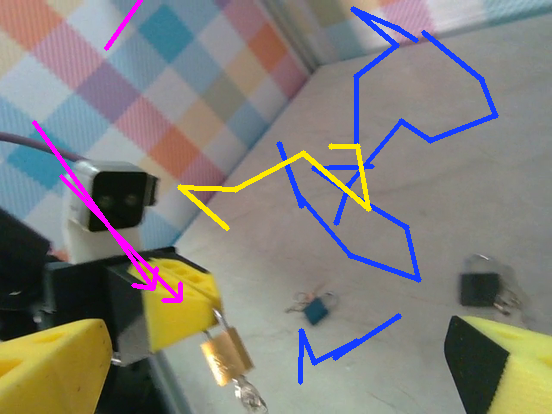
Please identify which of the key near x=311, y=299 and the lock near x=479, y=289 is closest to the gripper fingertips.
From the fingertips, the nearer of the key near x=311, y=299 and the lock near x=479, y=289 is the lock.
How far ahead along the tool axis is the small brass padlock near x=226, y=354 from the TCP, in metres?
For the fingertips to be even with the small brass padlock near x=226, y=354, the arm must advance 0.058 m.
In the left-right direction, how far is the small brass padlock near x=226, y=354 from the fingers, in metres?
To line the gripper up with the small brass padlock near x=226, y=354, it needs to move 0.026 m left.
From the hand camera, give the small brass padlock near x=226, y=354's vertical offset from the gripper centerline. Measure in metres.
Viewed through the wrist-mounted camera, the small brass padlock near x=226, y=354 is displaced vertically from the gripper's boresight by 0.076 m down.
